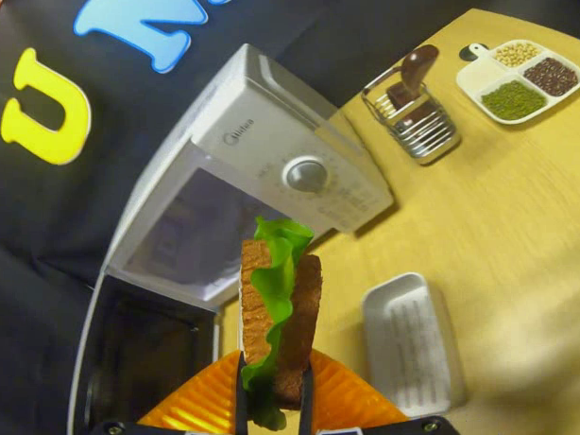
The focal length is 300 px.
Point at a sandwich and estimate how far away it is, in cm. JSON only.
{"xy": [280, 272], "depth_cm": 12.0}
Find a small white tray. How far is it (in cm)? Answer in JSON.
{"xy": [409, 337], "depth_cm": 26.0}
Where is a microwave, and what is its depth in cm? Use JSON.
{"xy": [263, 154], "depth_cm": 27.9}
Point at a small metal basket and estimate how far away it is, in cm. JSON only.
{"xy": [417, 124], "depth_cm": 30.2}
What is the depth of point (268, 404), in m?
0.106
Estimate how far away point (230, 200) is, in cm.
41.4
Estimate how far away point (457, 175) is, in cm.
30.3
